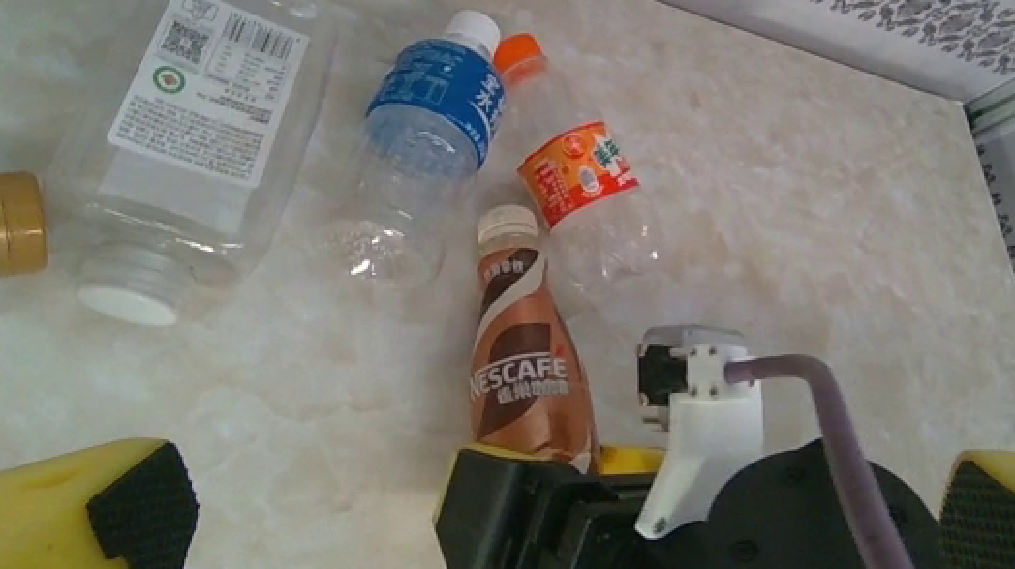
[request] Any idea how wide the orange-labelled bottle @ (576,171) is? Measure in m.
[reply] 0.056 m.
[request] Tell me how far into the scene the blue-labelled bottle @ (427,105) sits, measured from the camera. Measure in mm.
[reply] 370 mm.
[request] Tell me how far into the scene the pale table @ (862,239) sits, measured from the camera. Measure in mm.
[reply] 606 mm.
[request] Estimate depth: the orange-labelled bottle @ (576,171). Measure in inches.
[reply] 16.2 in.
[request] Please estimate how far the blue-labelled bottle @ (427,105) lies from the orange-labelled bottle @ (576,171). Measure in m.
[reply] 0.090 m.
